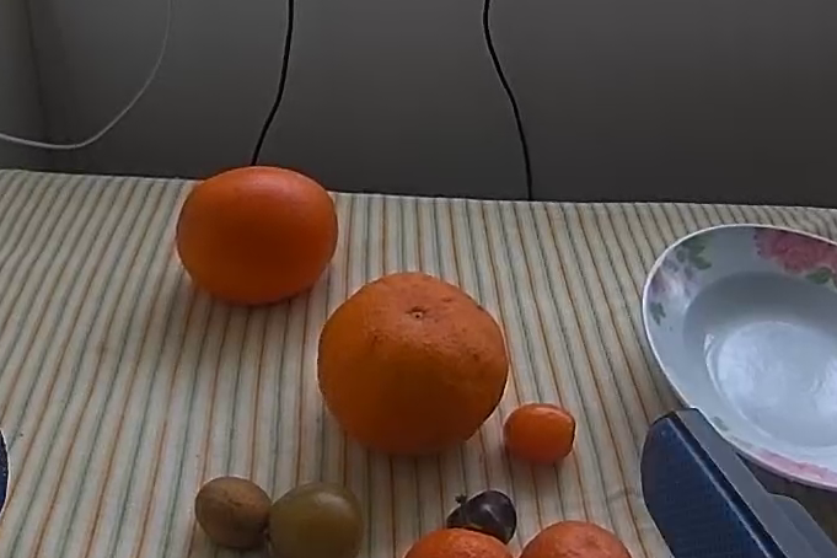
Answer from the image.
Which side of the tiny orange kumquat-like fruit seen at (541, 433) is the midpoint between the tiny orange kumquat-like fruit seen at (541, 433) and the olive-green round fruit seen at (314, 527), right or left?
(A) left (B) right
(A) left
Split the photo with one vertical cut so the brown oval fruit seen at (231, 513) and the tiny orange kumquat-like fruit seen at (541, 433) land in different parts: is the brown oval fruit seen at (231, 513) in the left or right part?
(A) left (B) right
(A) left
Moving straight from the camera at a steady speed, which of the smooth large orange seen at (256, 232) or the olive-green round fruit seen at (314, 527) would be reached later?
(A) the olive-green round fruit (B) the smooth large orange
(B) the smooth large orange
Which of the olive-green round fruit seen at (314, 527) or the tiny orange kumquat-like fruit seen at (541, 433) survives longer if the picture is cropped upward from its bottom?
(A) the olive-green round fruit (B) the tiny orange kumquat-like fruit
(B) the tiny orange kumquat-like fruit
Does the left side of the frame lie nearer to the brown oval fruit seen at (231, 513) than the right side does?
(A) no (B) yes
(B) yes
